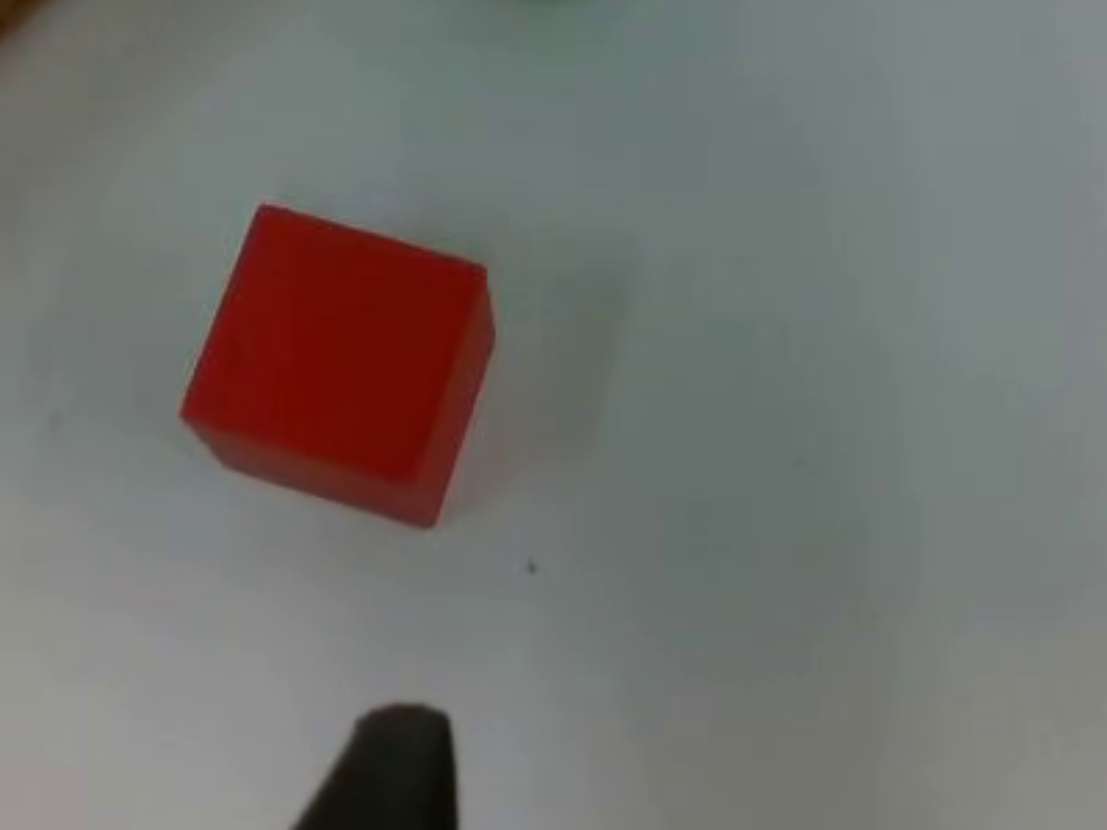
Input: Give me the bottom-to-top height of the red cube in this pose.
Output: 1.9 inches
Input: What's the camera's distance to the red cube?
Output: 13.3 inches
